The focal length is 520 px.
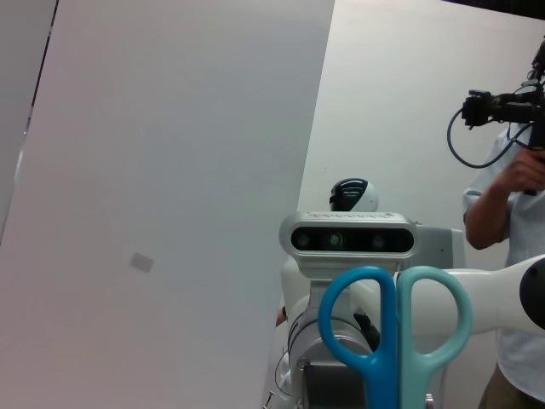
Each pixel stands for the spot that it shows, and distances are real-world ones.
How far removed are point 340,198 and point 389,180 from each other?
606 millimetres

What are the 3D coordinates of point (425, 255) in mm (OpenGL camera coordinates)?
(581, -177, -1914)

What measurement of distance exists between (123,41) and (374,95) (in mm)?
1974

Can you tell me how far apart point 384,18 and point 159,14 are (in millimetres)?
2100

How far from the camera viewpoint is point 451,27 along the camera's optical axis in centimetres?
259.5

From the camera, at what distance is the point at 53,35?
0.741m

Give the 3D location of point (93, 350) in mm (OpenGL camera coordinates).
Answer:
(-237, -197, -716)

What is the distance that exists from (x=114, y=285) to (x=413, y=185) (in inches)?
80.50

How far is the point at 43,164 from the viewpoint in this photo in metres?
0.729

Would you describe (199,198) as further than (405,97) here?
No

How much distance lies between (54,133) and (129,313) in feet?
0.898

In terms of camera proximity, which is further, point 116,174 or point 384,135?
point 384,135

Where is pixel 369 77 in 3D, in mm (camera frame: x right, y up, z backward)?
(501, 634, -2561)

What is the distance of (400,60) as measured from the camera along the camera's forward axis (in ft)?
8.421

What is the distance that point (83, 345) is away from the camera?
716mm

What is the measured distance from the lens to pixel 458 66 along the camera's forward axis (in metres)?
2.571

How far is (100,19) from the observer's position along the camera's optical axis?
0.748 metres

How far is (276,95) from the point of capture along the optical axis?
2.474 feet

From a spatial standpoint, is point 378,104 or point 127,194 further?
point 378,104

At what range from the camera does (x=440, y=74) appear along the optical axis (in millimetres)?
2563

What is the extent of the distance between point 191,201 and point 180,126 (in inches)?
4.28
